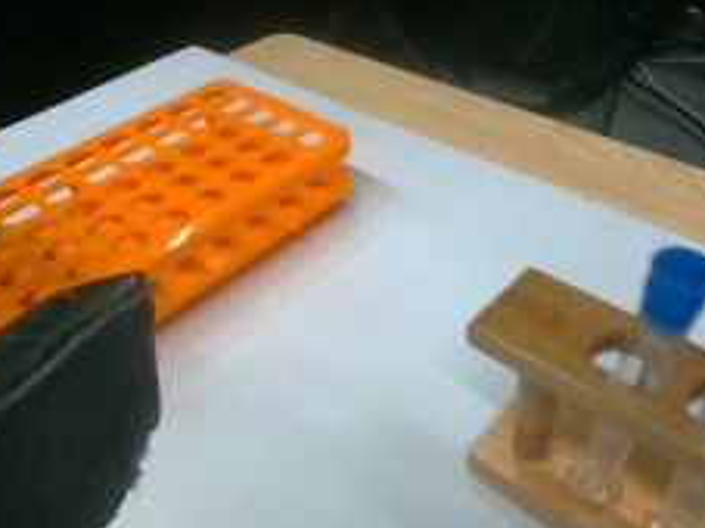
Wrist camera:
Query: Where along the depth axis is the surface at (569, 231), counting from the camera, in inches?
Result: It's about 14.2 inches away.
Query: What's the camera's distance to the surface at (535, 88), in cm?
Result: The surface at (535, 88) sits about 166.3 centimetres away.
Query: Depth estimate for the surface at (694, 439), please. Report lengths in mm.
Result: Approximately 166 millimetres.
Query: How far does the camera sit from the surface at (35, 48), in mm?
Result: It's roughly 1130 millimetres from the lens.
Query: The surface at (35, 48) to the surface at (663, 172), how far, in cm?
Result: Around 104.0 centimetres.
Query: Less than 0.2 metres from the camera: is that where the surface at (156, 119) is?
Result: nope
